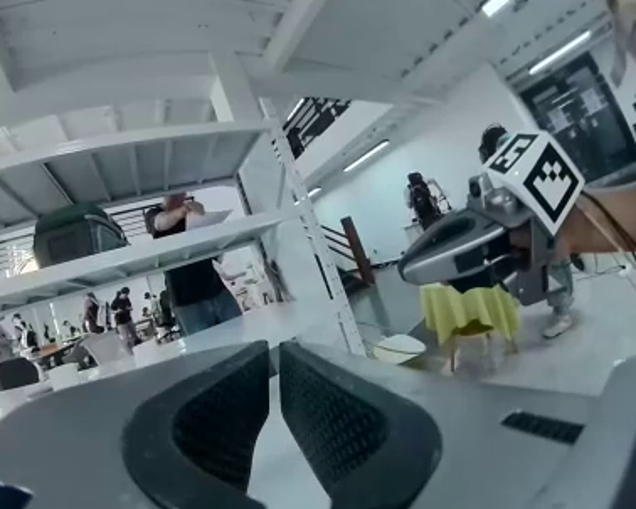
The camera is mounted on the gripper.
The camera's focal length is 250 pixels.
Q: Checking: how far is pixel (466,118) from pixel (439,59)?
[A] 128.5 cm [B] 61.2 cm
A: [A] 128.5 cm
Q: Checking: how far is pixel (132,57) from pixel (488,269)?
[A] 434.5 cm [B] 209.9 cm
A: [B] 209.9 cm
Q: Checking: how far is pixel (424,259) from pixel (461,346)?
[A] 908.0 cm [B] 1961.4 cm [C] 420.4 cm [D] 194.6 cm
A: [D] 194.6 cm
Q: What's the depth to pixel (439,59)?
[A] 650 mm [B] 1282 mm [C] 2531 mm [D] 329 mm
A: [C] 2531 mm
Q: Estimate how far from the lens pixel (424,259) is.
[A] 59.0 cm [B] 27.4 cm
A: [B] 27.4 cm
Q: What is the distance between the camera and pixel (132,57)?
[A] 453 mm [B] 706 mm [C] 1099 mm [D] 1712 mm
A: [C] 1099 mm
